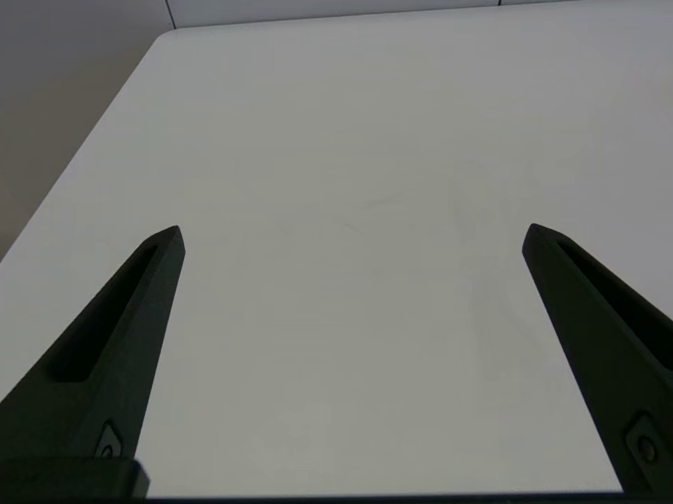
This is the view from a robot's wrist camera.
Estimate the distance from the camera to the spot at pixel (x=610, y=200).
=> about 31.4 cm
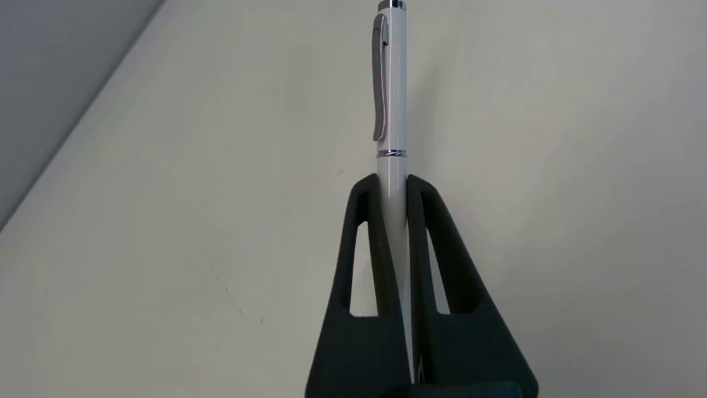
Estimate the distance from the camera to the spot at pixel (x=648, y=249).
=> about 13.0 cm
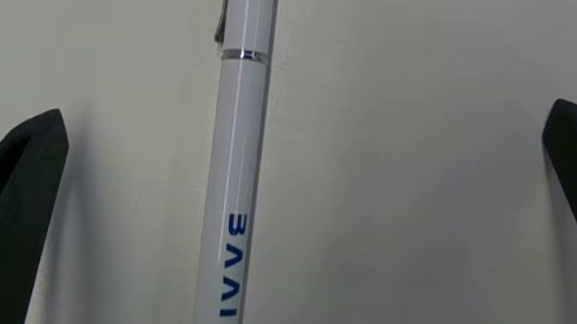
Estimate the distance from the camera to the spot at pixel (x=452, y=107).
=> about 13.1 cm
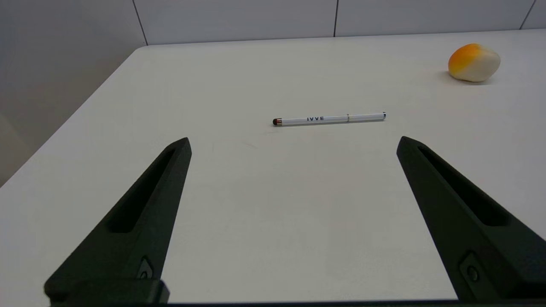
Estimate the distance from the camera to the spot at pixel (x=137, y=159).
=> about 30.6 cm
